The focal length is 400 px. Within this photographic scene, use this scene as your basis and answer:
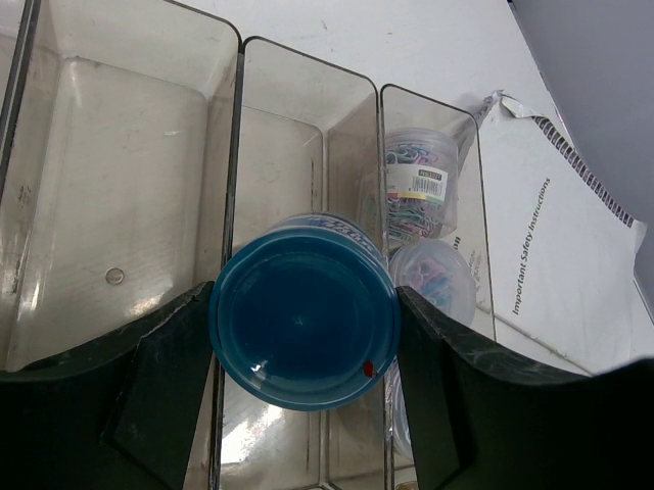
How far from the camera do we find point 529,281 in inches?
13.41

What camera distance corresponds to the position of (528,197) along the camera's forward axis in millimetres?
351

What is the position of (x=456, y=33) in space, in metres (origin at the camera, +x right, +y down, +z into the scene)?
(0.126, -0.199, 0.365)

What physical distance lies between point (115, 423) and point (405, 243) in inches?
6.91

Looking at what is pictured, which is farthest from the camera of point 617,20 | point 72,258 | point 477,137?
point 617,20

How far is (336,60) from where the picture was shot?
0.951 ft

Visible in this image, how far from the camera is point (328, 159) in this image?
0.27 m

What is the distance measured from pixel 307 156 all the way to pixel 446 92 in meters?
0.16

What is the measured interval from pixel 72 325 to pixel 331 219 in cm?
12.9

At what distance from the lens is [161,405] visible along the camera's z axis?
95mm

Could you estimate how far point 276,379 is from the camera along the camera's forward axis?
0.432 feet

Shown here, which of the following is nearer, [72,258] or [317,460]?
[72,258]

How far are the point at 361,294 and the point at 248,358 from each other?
42 millimetres

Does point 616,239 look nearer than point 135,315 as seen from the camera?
No

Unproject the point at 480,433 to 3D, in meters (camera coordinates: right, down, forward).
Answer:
(0.027, 0.031, 0.066)

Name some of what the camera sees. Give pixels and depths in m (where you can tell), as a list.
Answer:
- clear compartment tray (236, 153)
- blue-lidded jar (304, 306): 0.131 m

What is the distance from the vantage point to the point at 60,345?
0.586 feet

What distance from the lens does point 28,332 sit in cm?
17.4
